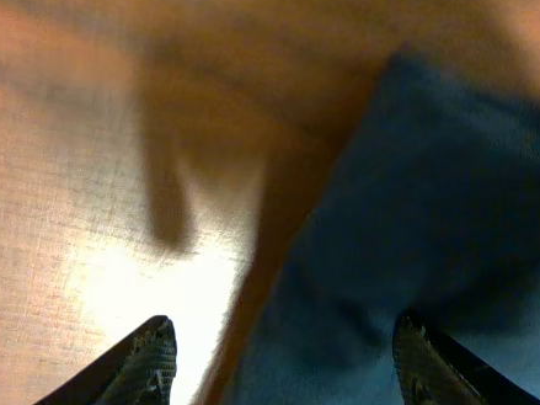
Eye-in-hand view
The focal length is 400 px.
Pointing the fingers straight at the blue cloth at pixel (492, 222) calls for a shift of 62 mm right and 13 mm up.
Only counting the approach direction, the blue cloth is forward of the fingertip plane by 31 mm.
